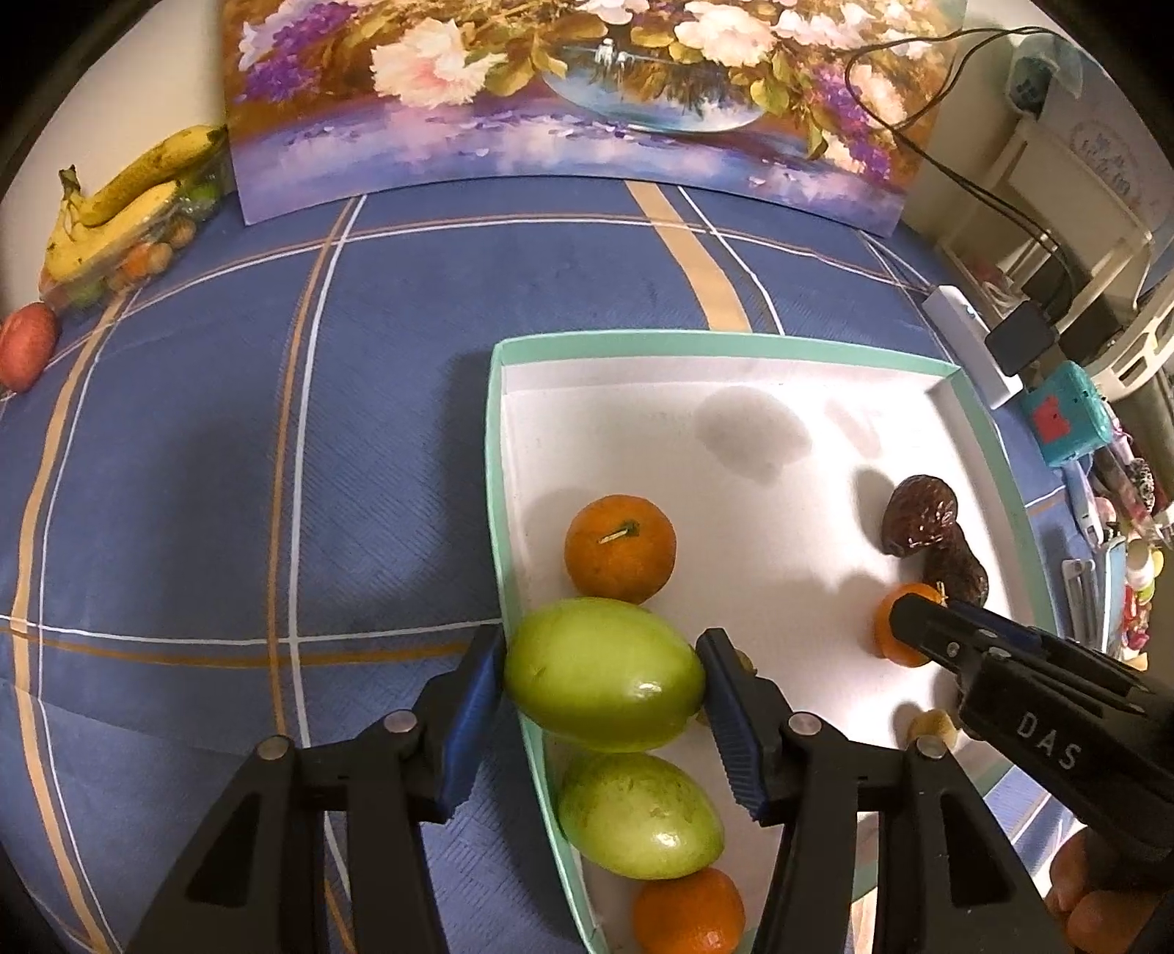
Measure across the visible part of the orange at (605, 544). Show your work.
True size ~ 3.4 cm
Endpoints: (566, 538), (675, 556)
Size in the image = sqrt((675 - 566)**2 + (556 - 538)**2) = 110 px
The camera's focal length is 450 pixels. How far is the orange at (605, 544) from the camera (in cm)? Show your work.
Depth = focal length * true size / size in the image = 450 * 3.4 / 110 = 13.9 cm
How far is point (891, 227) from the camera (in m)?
0.315
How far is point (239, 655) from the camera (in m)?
0.122
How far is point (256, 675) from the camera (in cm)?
12.1
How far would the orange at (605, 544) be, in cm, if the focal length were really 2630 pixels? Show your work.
Depth = focal length * true size / size in the image = 2630 * 3.4 / 110 = 81.3 cm
